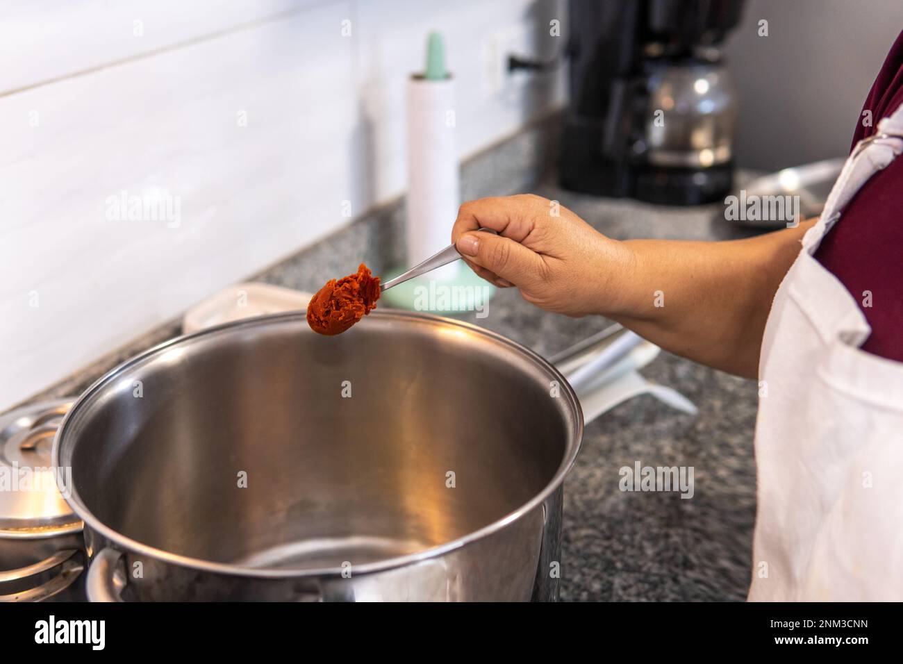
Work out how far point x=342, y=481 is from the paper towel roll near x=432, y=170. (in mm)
~513 mm

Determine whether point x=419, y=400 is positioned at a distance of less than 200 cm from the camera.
yep

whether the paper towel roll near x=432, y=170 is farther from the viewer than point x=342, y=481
yep

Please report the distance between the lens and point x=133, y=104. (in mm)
~1442 mm

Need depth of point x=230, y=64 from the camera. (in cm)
~155.5 cm

